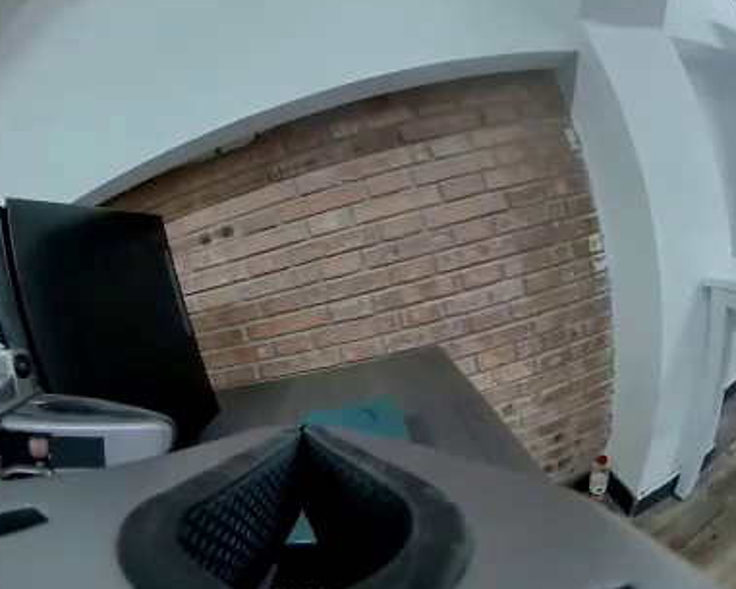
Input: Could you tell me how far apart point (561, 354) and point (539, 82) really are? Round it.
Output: Approx. 80 cm
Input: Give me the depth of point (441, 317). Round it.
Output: Approx. 79 cm
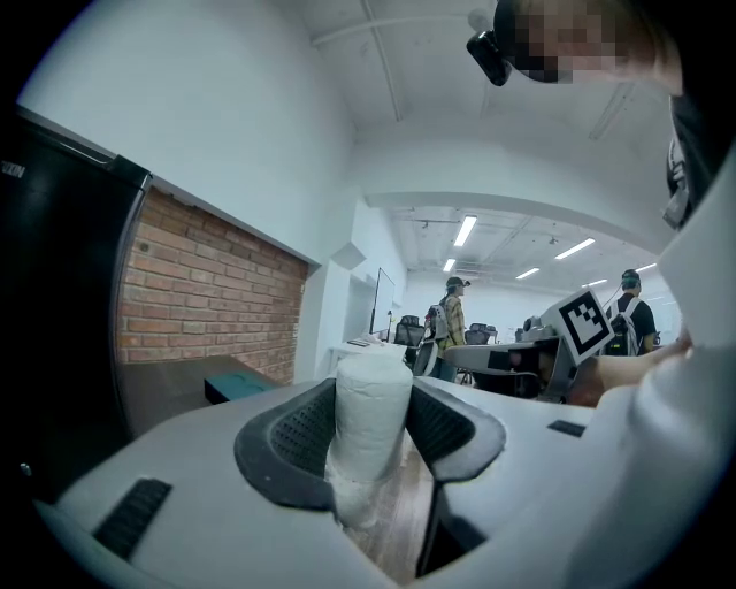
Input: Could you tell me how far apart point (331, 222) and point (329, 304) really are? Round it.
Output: Approx. 68 cm
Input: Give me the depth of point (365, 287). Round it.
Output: Approx. 246 cm
